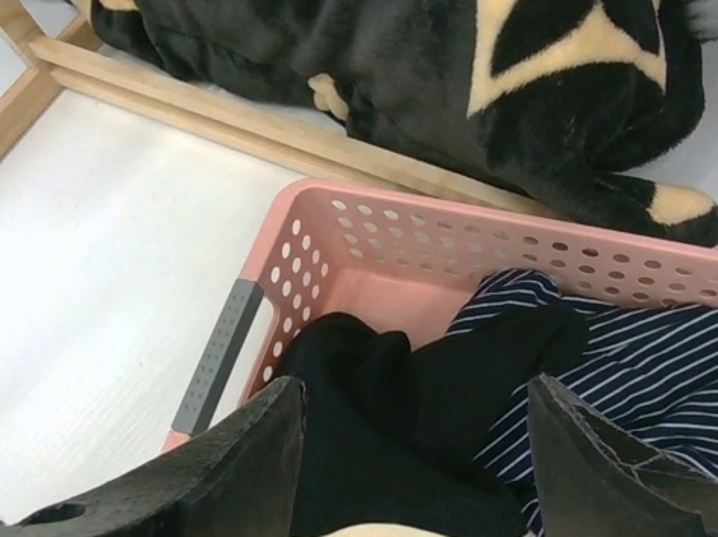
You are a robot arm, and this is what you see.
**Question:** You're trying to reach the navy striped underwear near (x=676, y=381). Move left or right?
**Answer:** Right.

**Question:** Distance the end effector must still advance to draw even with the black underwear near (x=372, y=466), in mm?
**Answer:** 41 mm.

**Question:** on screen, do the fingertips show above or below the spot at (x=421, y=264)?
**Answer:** Below.

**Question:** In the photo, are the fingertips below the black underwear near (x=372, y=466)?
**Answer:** No.

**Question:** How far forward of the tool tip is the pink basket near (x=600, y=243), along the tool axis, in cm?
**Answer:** 14.3 cm.

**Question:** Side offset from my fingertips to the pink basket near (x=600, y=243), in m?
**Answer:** 0.087 m to the right.

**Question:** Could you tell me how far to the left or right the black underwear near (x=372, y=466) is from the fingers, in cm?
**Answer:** 1.8 cm to the left.

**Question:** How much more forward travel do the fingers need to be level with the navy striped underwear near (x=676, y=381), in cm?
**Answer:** 9.6 cm.

